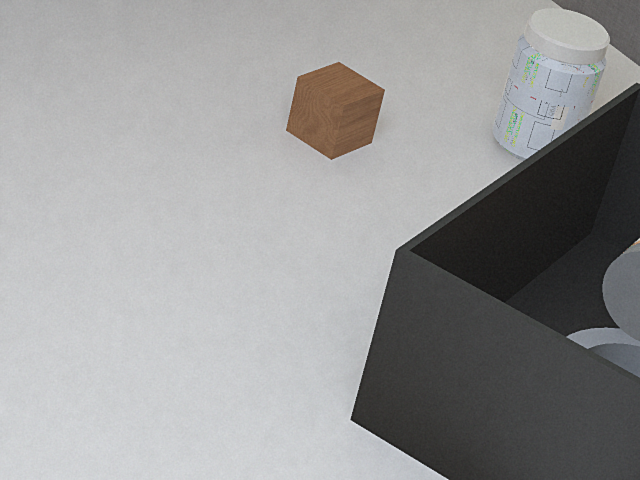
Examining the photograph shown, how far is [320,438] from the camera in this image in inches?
38.81

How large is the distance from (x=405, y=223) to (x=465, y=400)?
25.9cm

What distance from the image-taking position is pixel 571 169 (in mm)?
1114

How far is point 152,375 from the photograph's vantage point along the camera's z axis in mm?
1003

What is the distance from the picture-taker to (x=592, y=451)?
91.4 cm

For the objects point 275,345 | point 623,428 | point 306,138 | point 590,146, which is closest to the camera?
point 623,428

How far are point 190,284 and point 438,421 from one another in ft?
0.653

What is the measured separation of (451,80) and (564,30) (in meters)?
0.144

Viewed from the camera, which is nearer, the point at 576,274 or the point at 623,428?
the point at 623,428

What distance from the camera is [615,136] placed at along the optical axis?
3.807 feet

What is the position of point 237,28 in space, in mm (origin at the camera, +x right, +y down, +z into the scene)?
(-65, -165, 1375)

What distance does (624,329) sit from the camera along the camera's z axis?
1039mm

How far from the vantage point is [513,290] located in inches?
44.55

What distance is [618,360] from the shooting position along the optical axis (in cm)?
103.8

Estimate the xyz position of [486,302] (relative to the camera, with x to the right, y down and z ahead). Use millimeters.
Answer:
(87, 33, 917)

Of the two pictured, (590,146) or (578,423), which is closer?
(578,423)

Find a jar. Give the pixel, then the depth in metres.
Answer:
(550, 80), 1.246 metres

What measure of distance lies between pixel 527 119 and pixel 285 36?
222 millimetres
